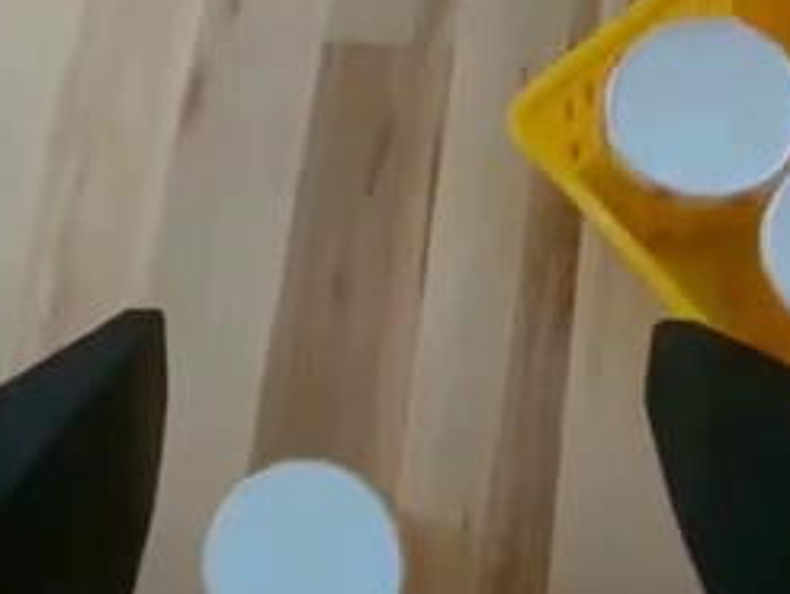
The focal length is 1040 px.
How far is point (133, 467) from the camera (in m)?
0.092
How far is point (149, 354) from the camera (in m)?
0.098
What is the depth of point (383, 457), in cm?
29.6
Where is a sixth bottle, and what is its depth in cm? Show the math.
Position in the image: (306, 566)
Opposite edges: (203, 568), (406, 568)
Apparent size = 406 - 203 = 203 px
Physical size: about 4.5 cm
Depth = focal length * physical size / apparent size = 1040 * 4.5 / 203 = 23.1 cm
